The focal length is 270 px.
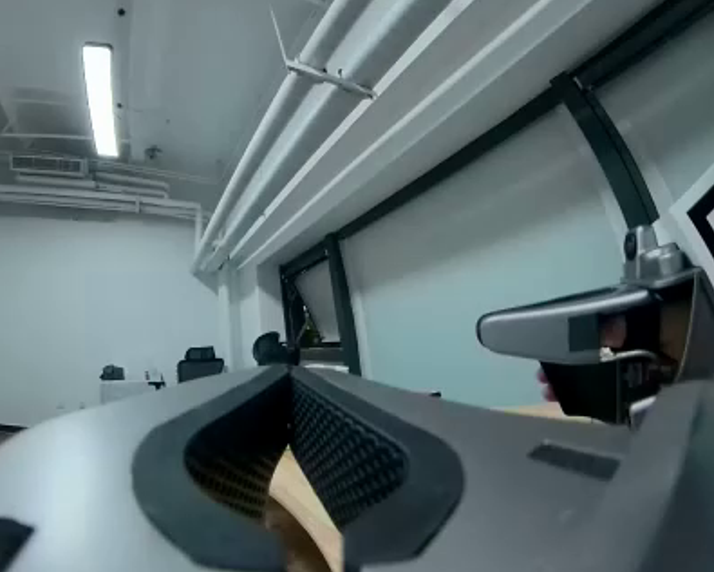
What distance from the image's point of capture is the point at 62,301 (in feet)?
6.403

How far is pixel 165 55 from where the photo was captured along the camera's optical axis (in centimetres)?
135.4

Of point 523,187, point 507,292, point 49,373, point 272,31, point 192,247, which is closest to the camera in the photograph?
point 523,187

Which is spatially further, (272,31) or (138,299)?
(138,299)

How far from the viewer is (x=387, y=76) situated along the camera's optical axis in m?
0.997

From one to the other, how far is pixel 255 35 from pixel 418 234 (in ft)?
6.547

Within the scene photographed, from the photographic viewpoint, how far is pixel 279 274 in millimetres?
2749

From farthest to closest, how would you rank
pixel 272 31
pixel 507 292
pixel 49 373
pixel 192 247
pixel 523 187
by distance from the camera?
1. pixel 192 247
2. pixel 49 373
3. pixel 272 31
4. pixel 507 292
5. pixel 523 187

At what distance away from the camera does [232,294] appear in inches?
120.41

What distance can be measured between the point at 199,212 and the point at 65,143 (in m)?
1.887

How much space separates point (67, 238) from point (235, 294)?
2.263 meters

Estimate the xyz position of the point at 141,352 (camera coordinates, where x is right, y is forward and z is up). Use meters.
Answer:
(-2.396, 2.517, -0.869)

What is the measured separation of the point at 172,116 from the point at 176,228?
155.5 centimetres

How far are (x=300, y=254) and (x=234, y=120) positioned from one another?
1623 millimetres

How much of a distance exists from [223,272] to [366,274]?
1.978 meters

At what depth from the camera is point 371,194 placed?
1.537m

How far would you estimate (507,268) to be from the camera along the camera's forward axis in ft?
4.040

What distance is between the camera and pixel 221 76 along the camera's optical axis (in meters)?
1.766

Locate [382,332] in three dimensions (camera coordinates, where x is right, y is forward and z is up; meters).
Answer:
(0.169, 1.856, -0.305)

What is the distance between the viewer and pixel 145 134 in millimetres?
2054

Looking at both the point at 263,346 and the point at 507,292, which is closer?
the point at 507,292

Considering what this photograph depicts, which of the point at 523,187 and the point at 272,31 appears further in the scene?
the point at 272,31

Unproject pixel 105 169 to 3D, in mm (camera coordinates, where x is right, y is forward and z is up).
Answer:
(-2855, 2085, 1284)
